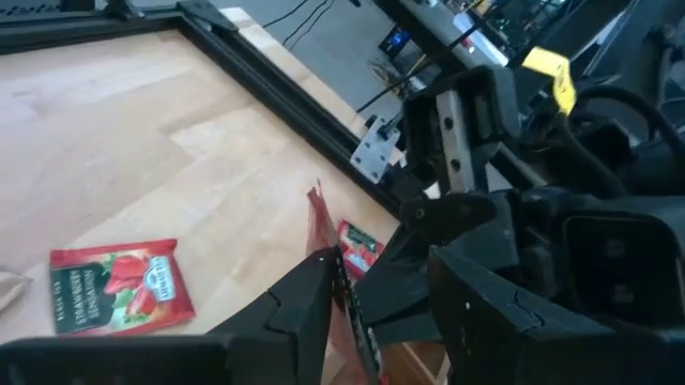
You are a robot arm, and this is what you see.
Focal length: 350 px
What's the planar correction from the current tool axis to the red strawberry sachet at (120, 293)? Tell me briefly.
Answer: Correction is 15.9cm left and 8.2cm down.
